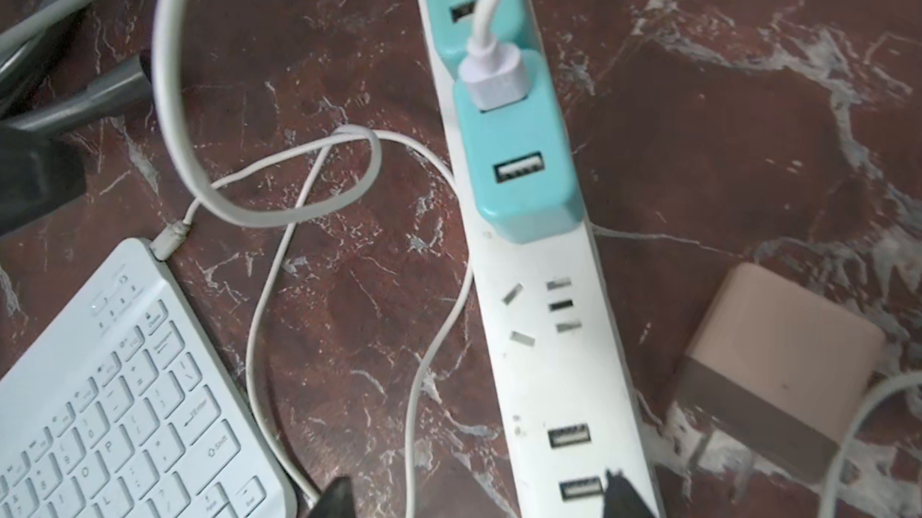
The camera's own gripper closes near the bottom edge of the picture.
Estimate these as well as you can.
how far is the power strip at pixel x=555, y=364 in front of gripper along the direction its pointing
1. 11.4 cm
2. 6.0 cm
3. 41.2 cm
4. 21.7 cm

2.

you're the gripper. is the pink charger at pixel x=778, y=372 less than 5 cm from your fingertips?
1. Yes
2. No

2.

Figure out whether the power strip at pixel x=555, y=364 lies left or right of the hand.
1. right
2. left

1.

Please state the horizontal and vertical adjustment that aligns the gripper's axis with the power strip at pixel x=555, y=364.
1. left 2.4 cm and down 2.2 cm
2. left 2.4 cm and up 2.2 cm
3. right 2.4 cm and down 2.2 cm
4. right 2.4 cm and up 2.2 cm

3.

